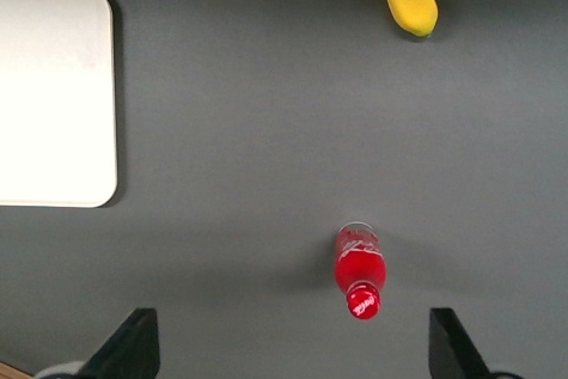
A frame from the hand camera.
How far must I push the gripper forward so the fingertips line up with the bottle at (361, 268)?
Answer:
Still 26.7 centimeters.
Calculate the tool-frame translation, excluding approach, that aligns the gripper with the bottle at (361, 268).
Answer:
Move 4.9 centimeters right and 8.4 centimeters down.
